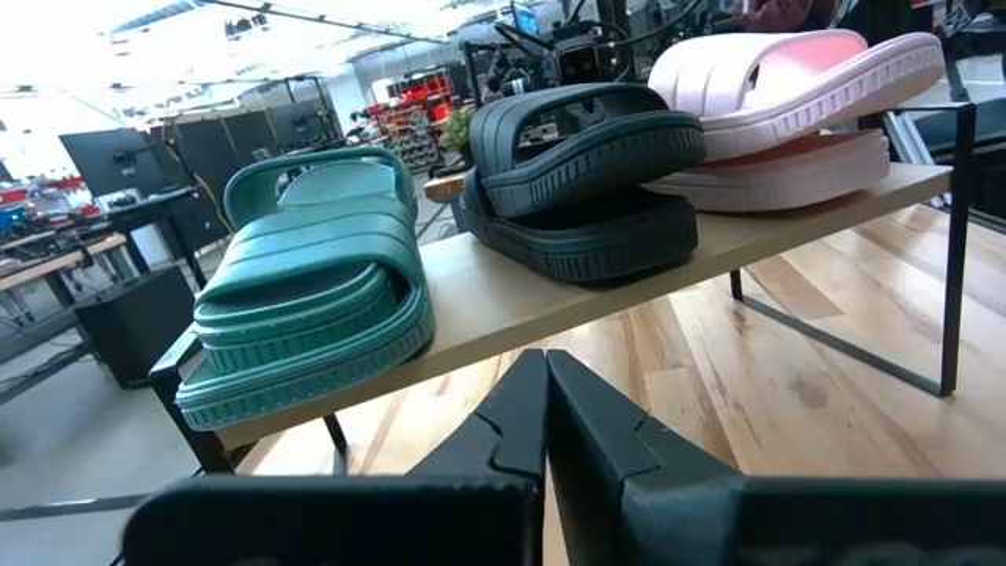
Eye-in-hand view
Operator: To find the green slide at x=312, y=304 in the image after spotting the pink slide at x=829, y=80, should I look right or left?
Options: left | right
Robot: left
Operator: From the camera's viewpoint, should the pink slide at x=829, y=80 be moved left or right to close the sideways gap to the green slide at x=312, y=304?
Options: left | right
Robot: left
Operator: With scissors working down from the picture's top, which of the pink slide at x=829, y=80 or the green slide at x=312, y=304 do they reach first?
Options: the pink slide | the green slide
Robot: the pink slide
